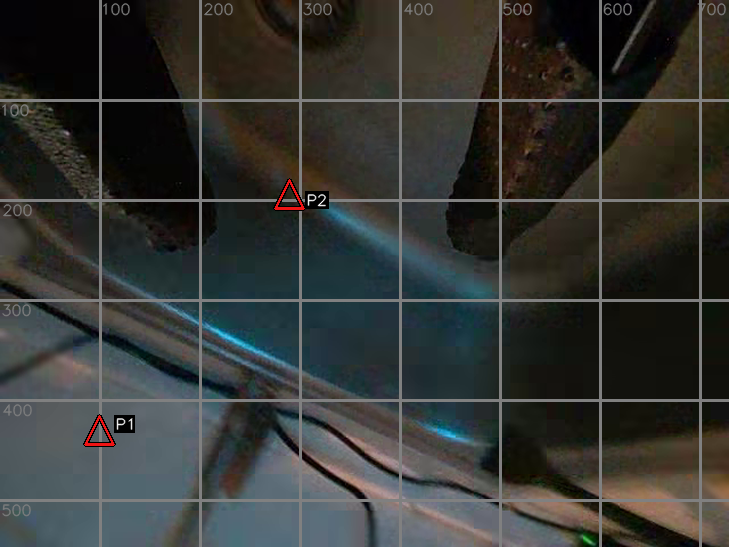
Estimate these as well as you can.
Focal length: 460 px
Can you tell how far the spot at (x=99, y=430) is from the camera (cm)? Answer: 36.9 centimetres
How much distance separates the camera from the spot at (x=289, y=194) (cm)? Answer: 41.9 centimetres
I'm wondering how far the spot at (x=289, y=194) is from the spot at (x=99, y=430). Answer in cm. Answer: 25.3 centimetres
